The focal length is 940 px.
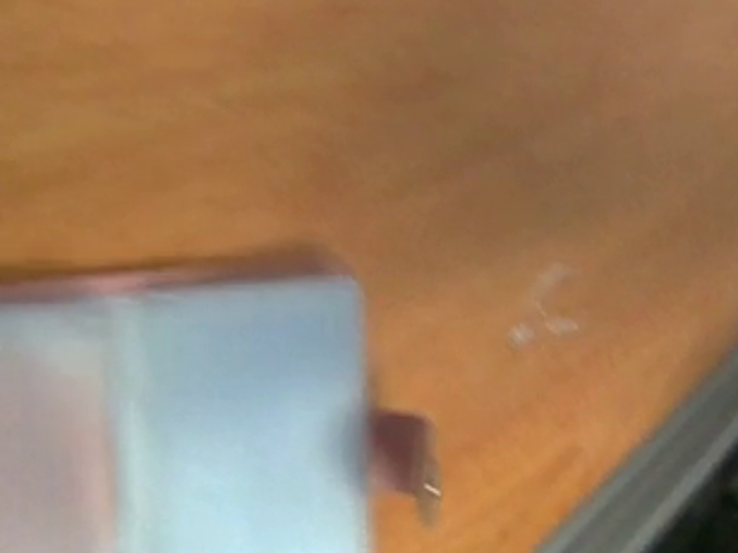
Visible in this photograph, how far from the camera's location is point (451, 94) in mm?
266

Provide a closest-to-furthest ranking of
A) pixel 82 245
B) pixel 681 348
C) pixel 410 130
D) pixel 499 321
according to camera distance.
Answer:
1. pixel 82 245
2. pixel 410 130
3. pixel 499 321
4. pixel 681 348

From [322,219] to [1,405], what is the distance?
95mm

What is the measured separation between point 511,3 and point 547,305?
3.76 inches

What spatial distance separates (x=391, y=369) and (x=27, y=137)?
0.12 meters

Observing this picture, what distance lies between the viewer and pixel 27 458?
156mm

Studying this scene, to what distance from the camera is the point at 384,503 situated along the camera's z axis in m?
0.25

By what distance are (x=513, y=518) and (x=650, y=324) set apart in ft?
0.38

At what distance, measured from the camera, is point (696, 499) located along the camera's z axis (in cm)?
40.9

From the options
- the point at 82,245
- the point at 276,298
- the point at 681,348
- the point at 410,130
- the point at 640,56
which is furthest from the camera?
the point at 681,348

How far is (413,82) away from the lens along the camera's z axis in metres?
0.25

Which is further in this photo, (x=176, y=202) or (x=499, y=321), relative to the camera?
(x=499, y=321)

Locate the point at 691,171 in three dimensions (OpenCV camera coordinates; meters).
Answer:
(0.135, -0.043, 0.404)

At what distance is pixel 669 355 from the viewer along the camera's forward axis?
1.293ft

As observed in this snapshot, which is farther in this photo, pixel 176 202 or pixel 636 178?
pixel 636 178

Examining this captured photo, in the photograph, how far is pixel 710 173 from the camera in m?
0.42

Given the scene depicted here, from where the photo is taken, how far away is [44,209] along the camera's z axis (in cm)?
16.8

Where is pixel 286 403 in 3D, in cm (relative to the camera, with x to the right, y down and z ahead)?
(-1.8, 2.8, 20.3)

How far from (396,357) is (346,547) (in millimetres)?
55

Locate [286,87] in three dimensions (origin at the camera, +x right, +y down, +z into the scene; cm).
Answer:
(-1.9, -4.2, 21.5)

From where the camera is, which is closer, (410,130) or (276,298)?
(276,298)

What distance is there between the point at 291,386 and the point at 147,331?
39 millimetres

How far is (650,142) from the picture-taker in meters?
0.37
